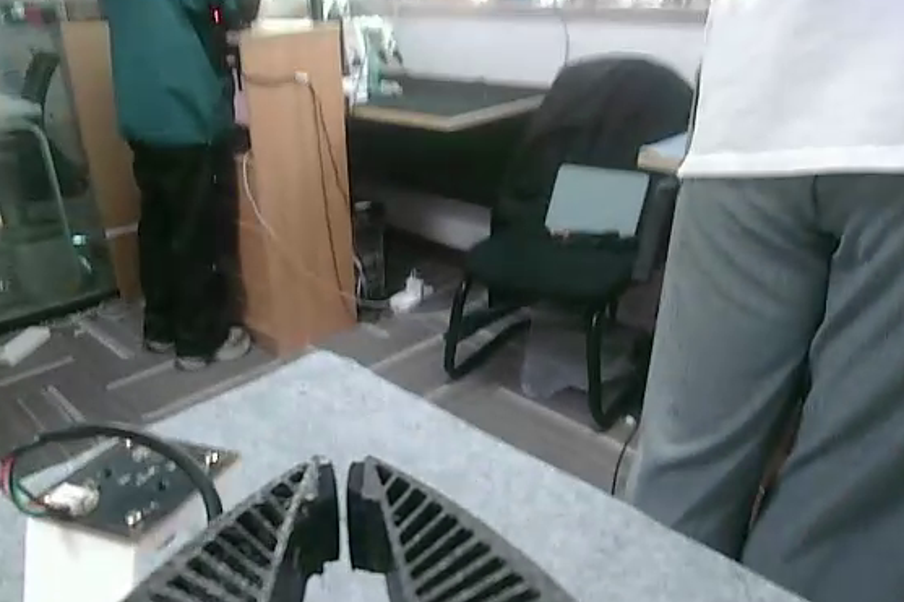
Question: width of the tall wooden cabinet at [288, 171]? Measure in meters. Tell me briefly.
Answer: Looks like 0.28 m.

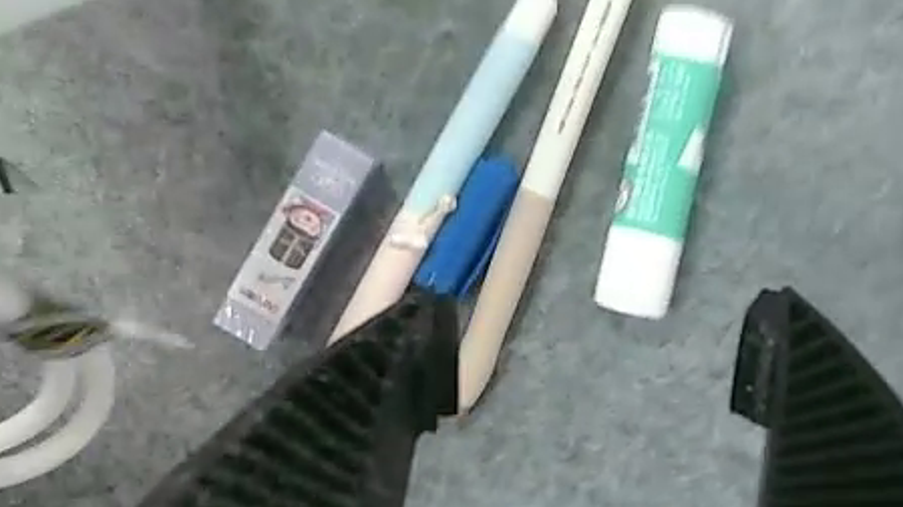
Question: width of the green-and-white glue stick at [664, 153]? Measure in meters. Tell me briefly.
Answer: Looks like 0.02 m.

